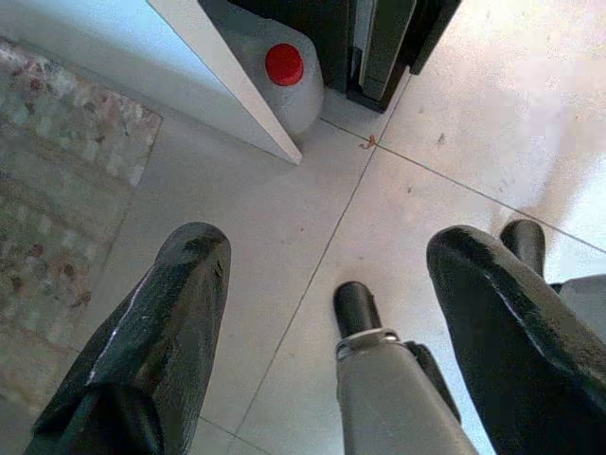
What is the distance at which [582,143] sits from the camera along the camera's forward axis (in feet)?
2.041

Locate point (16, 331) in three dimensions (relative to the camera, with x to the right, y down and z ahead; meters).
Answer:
(-0.576, 0.210, 0.768)

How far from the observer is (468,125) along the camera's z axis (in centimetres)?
63.9

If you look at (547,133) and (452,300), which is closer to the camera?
(452,300)

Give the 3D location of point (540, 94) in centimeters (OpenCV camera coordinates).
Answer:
(37.9, -21.3, 62.4)

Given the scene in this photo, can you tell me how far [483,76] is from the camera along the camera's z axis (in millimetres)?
635

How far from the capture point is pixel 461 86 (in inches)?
25.30

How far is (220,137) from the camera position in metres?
0.683

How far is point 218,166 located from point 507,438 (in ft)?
2.163

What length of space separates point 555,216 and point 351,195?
33.1 centimetres

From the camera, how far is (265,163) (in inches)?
26.40

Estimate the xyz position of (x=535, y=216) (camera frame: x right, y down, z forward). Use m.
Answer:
(0.374, -0.015, 0.628)

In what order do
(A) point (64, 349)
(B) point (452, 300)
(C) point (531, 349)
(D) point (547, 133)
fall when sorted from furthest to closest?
(A) point (64, 349) → (D) point (547, 133) → (B) point (452, 300) → (C) point (531, 349)

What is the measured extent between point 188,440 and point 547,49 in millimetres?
756

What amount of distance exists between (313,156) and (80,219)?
0.465 meters

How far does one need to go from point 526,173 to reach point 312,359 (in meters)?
0.476

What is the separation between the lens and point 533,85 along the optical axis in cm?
62.5

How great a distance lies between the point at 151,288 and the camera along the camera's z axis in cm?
6.9

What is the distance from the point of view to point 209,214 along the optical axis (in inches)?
27.27

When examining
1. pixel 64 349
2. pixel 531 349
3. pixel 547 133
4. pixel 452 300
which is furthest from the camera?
pixel 64 349

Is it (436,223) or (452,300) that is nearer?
(452,300)

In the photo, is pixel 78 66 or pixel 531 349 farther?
pixel 78 66

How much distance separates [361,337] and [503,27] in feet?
1.837
